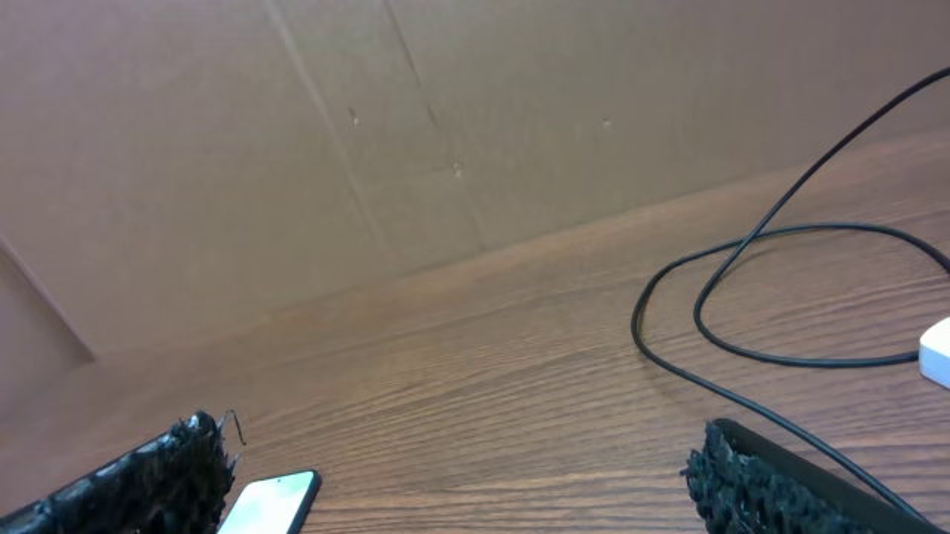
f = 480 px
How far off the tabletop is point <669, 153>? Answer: Its height is 0.054 m.
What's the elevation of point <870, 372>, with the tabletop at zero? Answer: It's 0.000 m up.
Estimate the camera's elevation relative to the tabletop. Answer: The camera is at 0.257 m.
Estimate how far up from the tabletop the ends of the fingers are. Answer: The drop is 0.190 m.
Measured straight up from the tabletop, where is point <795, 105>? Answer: Its height is 0.064 m.
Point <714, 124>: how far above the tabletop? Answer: It's 0.072 m up.
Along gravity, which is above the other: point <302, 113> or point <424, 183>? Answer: Point <302, 113> is higher.
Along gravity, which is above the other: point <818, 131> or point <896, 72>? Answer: Point <896, 72> is higher.
